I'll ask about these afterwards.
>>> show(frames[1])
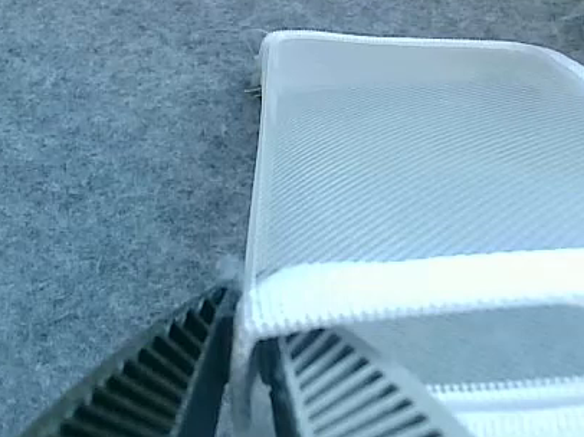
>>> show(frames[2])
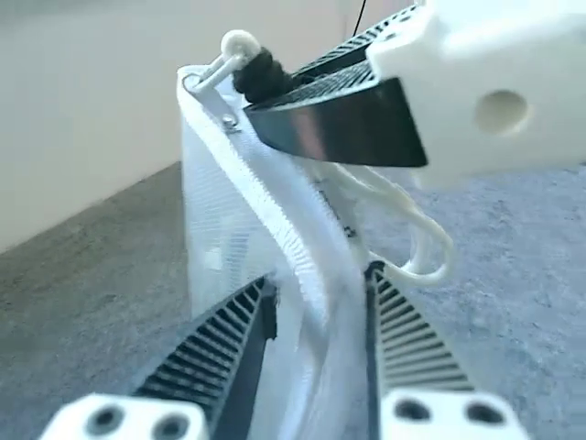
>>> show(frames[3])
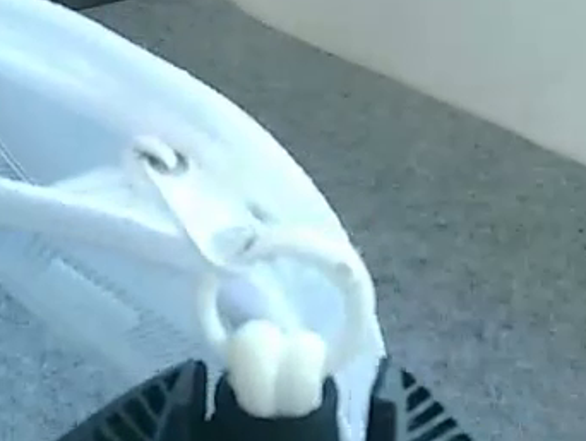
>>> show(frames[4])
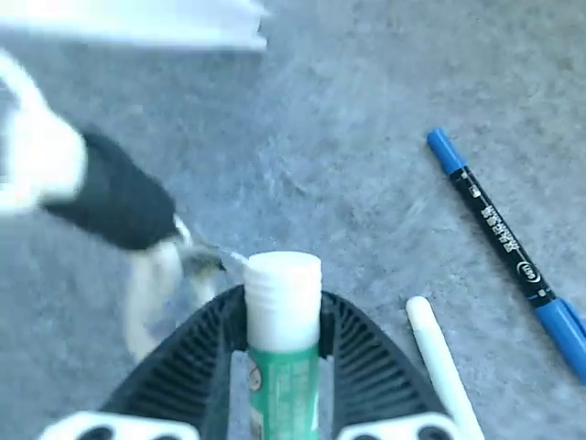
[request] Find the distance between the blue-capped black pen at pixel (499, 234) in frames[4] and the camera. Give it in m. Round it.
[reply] 0.20 m or so.
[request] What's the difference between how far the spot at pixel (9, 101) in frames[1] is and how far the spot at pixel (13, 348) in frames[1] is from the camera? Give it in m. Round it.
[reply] That's about 0.06 m.
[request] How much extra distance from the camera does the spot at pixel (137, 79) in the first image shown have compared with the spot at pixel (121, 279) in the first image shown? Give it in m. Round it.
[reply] 0.05 m more distance.
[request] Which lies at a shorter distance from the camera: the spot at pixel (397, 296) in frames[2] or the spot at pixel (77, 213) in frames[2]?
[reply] Closer: the spot at pixel (397, 296) in frames[2]
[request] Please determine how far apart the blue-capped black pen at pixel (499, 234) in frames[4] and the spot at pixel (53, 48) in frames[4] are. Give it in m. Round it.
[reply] Around 0.26 m, point to point.
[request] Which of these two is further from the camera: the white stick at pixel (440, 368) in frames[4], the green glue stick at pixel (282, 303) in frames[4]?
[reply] The white stick is further away.
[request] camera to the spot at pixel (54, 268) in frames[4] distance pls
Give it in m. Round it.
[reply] Depth: 0.20 m.
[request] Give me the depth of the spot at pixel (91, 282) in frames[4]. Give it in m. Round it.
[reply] About 0.20 m from the camera.
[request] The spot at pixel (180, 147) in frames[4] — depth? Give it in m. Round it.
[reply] It's 0.22 m away.
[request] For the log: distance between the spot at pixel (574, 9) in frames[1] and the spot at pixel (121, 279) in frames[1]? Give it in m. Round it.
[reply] The distance is about 0.26 m.
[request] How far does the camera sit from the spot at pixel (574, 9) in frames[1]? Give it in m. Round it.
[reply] Depth: 0.33 m.
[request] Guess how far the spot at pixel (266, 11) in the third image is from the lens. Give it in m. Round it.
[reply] Approximately 0.68 m.
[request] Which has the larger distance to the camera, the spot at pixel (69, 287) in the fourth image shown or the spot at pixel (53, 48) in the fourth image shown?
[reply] The spot at pixel (53, 48) in the fourth image shown is further.
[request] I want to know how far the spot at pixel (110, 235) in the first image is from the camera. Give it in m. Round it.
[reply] Roughly 0.25 m.
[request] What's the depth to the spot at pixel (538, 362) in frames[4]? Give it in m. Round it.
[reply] Its depth is about 0.19 m.
